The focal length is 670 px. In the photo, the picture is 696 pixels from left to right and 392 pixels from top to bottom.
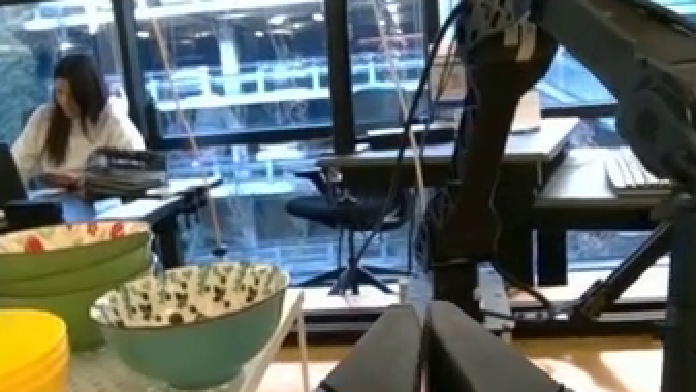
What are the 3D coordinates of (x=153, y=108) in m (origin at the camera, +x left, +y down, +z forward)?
(0.949, -0.426, 3.283)

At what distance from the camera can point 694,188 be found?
33.2cm

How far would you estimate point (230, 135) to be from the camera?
3.289 m

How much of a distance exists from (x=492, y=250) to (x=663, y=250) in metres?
0.188

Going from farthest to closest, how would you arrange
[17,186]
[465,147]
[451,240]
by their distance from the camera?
[17,186]
[451,240]
[465,147]

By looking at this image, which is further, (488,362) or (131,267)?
(131,267)

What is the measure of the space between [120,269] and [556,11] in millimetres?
345

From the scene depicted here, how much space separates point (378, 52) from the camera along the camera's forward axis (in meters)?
3.025

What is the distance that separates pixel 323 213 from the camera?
313.2 cm

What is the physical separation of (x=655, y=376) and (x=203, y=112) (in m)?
2.883

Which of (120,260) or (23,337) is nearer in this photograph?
(23,337)

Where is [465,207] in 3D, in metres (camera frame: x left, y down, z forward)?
(-0.121, 0.012, 0.687)

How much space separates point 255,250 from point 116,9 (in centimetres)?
133.0

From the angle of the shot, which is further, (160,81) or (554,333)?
(160,81)

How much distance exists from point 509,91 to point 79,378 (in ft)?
1.293

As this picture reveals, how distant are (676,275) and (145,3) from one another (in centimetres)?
323.0

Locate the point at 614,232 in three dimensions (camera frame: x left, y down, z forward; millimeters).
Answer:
(-457, 63, 1139)

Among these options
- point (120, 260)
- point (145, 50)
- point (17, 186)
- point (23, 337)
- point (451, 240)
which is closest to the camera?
point (23, 337)

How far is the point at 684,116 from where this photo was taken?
34.4cm

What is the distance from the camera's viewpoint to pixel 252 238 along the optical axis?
3329mm

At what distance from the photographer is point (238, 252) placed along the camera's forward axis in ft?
10.943

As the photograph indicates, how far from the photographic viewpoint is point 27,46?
10.697 feet

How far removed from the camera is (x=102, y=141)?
8.594ft
